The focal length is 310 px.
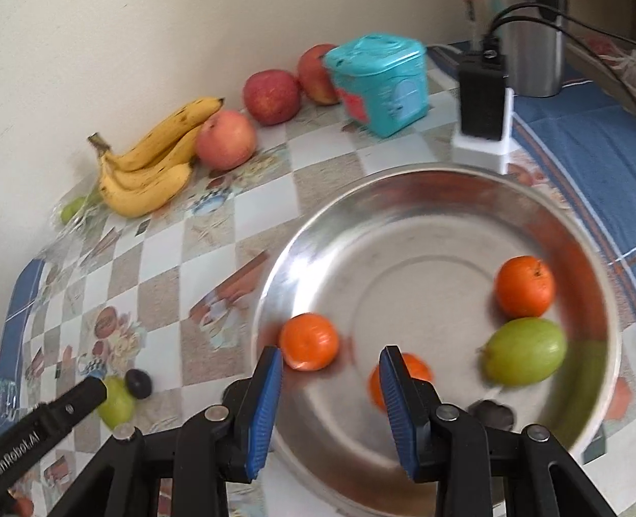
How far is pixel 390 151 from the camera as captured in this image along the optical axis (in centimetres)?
28.0

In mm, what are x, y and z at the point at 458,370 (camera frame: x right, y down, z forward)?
(86, 68, 168)

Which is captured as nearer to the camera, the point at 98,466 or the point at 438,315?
the point at 98,466

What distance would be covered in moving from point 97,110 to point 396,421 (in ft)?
1.813

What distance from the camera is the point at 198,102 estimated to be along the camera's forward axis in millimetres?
342

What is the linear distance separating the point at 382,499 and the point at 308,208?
228 mm

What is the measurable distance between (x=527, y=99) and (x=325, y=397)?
365mm

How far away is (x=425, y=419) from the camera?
0.227 ft

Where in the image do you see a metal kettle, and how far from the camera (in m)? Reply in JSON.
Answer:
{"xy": [535, 56], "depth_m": 0.229}

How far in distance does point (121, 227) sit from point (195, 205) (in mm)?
161

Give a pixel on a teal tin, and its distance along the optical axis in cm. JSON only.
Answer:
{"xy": [381, 82], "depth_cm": 23.5}

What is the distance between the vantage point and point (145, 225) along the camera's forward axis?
359 mm

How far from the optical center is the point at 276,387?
0.099 meters

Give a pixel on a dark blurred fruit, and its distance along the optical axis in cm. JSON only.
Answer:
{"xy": [493, 410], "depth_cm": 13.4}

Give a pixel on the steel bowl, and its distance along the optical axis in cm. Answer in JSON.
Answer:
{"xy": [431, 209], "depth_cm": 22.3}

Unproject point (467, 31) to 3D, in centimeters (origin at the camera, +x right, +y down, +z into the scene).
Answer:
(22.6, -35.9, 35.1)

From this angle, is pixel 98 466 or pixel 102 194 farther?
pixel 102 194

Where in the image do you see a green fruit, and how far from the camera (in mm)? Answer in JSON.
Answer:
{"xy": [524, 350], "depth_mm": 130}

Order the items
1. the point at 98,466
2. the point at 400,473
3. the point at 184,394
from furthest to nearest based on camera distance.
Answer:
the point at 184,394
the point at 400,473
the point at 98,466

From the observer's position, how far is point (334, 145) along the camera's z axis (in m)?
0.308

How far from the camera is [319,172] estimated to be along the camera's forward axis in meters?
0.293

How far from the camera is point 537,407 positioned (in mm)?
136
